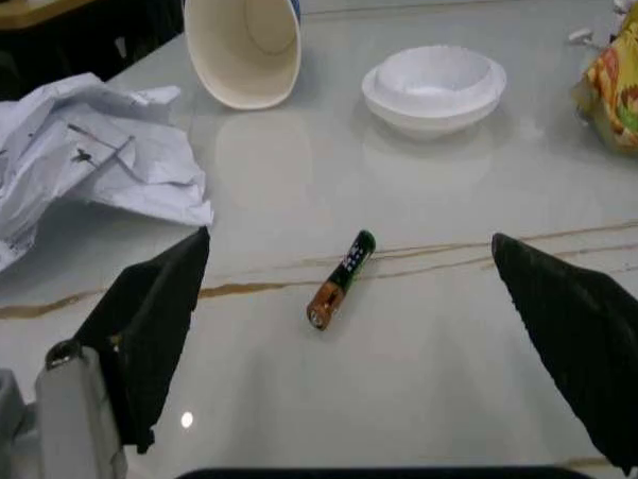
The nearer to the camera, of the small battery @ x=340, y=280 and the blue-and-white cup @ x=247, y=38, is the small battery.
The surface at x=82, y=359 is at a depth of 6.7 centimetres.
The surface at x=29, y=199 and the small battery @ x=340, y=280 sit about 15.0 centimetres from each other.
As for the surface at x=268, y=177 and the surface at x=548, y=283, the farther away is the surface at x=268, y=177.
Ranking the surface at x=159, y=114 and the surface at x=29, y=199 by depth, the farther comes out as the surface at x=159, y=114.
